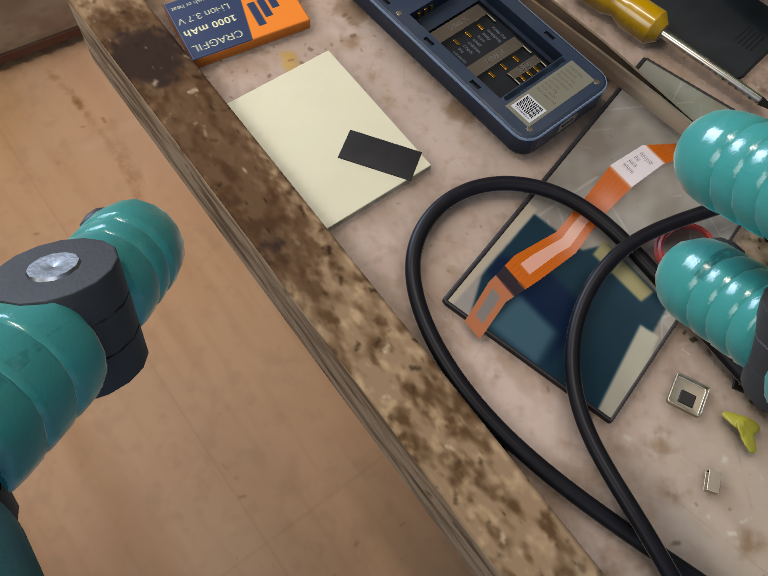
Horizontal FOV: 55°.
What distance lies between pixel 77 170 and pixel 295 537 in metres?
0.72

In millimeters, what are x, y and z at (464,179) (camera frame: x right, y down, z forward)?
(32, -43, 288)

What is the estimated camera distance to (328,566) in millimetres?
1021

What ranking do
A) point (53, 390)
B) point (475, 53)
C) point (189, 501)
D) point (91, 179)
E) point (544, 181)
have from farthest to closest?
point (91, 179), point (189, 501), point (475, 53), point (544, 181), point (53, 390)

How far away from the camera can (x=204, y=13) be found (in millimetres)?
309

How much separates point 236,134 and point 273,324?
2.953 ft

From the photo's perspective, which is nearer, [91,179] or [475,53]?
[475,53]

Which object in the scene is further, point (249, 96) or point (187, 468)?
point (187, 468)

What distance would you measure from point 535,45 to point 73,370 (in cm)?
26.2

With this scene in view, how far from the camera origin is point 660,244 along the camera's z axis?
0.899ft

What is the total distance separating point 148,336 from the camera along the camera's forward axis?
114.7 centimetres

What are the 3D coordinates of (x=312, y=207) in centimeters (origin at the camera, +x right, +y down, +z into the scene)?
(-2.7, -3.0, 27.6)

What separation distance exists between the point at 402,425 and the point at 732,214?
14.7cm

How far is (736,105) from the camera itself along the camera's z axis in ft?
1.02

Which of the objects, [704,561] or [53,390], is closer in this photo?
[53,390]

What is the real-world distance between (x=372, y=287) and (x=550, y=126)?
0.319ft

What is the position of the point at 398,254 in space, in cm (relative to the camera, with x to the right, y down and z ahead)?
(0.5, -1.2, 27.3)

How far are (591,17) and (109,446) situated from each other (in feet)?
3.15

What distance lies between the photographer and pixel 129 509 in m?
1.04

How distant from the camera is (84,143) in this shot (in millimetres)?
1289

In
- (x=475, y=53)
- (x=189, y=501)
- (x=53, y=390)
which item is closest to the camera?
(x=53, y=390)

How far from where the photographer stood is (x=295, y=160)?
28.4cm

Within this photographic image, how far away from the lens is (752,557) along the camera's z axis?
0.23 meters
